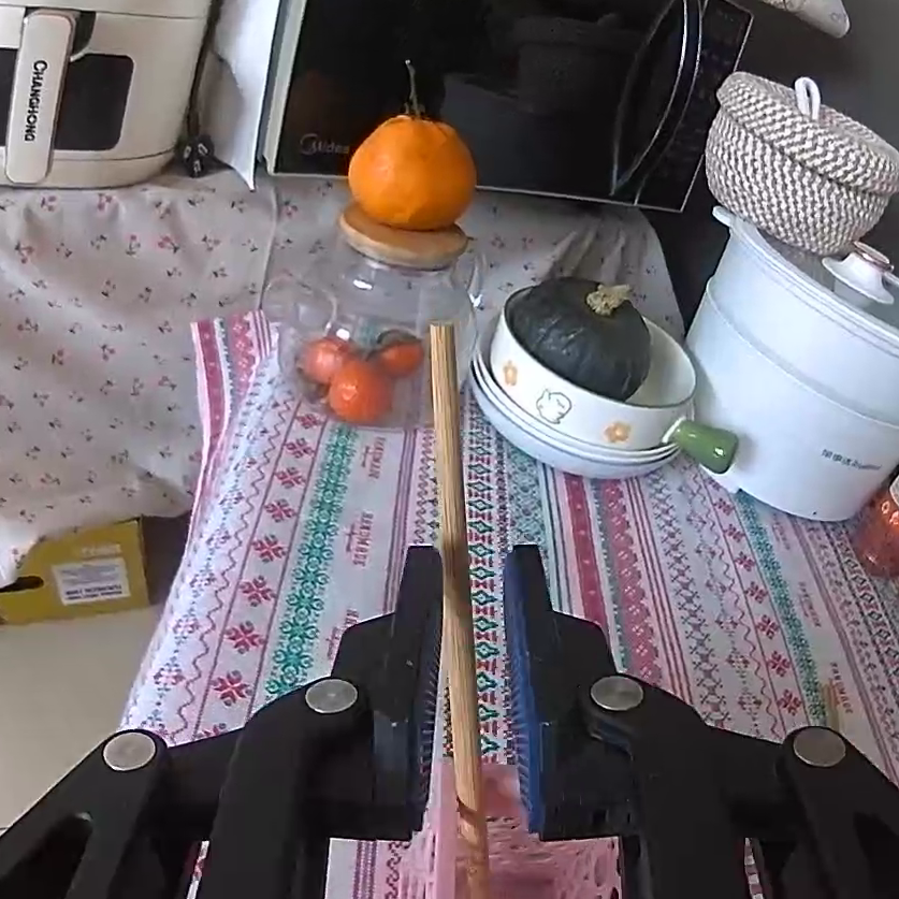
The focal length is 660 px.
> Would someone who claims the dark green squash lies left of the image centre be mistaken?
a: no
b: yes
b
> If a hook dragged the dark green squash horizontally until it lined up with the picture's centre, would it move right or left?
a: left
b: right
a
